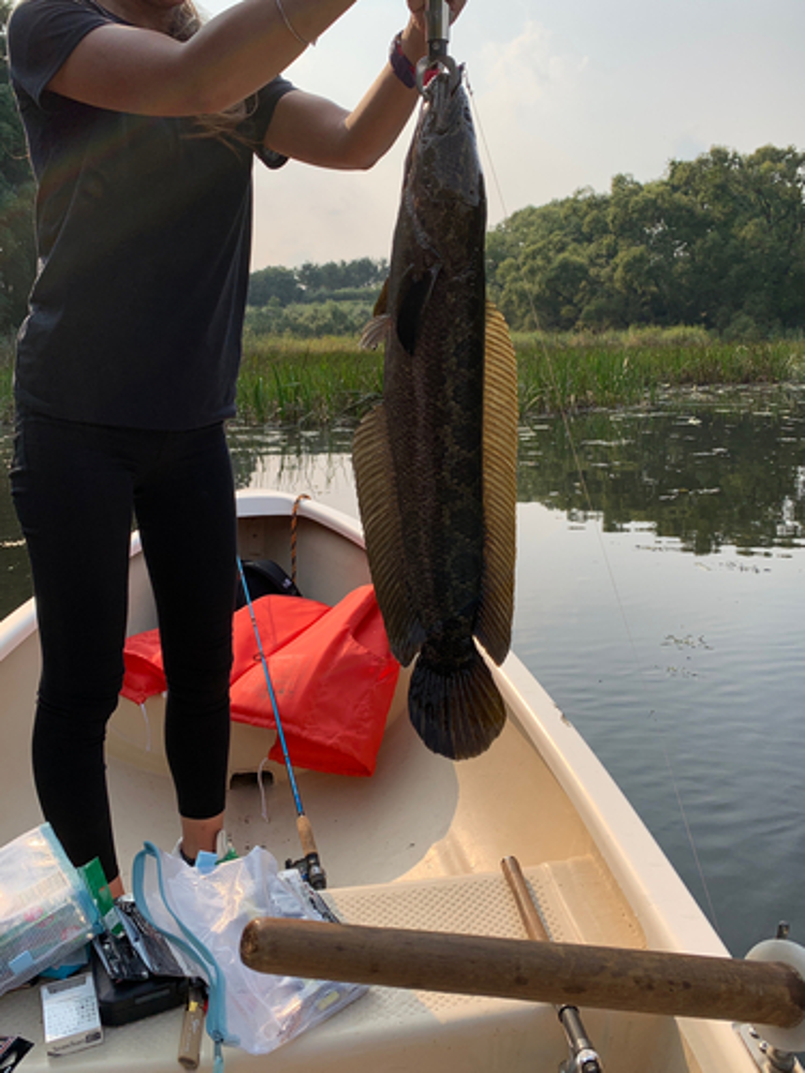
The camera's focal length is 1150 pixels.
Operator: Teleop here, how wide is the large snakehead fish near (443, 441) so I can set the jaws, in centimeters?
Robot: 16.1 cm.
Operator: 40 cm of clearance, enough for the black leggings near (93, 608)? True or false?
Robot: True.
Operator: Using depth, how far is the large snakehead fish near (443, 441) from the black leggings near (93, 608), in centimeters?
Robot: 75.3 cm.
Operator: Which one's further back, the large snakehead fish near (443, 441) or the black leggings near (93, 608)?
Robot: The black leggings.
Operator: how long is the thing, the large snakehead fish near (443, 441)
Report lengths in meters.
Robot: 0.705 m.
